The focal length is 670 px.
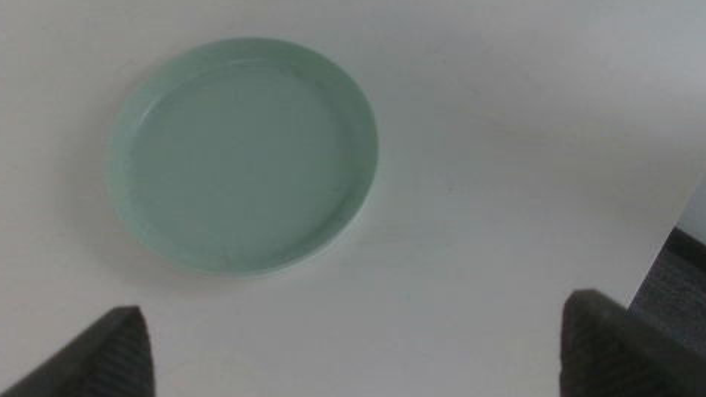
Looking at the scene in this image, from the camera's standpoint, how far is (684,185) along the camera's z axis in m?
0.478

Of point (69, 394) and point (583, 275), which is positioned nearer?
point (69, 394)

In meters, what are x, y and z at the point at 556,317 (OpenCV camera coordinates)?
(0.129, 0.075, 0.431)

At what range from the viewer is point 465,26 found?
0.554 metres

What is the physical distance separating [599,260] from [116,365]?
1.317 ft

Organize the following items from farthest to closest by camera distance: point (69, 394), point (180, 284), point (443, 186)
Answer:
point (443, 186) → point (180, 284) → point (69, 394)

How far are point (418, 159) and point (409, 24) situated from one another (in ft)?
0.439

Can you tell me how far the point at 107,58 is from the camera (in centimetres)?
53.7

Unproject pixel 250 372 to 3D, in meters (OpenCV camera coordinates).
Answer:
(-0.063, 0.106, 0.414)

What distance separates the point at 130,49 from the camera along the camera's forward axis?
54.2 centimetres

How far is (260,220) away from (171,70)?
0.149 m

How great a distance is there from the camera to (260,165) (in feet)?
1.598

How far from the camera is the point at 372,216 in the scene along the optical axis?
46.7 centimetres

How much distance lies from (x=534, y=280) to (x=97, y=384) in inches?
15.04

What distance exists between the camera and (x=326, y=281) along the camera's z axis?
0.443 m

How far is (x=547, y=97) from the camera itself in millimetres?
517

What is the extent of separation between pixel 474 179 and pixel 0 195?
335mm

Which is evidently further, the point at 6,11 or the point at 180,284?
the point at 6,11

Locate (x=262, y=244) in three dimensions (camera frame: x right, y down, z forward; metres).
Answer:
(-0.061, 0.031, 0.454)

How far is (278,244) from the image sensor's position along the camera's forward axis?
454 mm

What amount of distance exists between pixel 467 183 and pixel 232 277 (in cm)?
17.6

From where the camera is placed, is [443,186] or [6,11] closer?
[443,186]

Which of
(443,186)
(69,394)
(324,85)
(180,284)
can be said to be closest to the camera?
(69,394)
